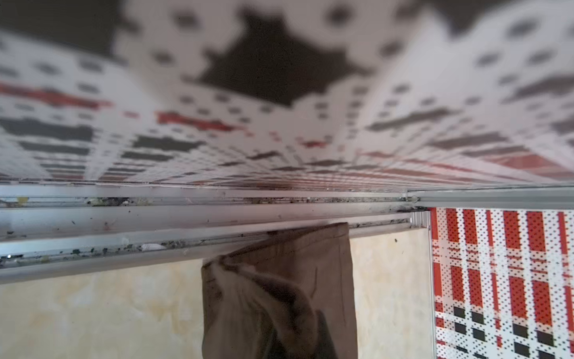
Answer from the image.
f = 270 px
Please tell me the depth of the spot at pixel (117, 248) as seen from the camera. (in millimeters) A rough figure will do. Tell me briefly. The depth is 242 mm.
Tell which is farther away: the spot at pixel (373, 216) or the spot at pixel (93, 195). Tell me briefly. The spot at pixel (373, 216) lies farther out.
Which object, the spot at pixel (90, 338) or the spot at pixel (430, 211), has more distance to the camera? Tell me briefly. The spot at pixel (430, 211) is farther.
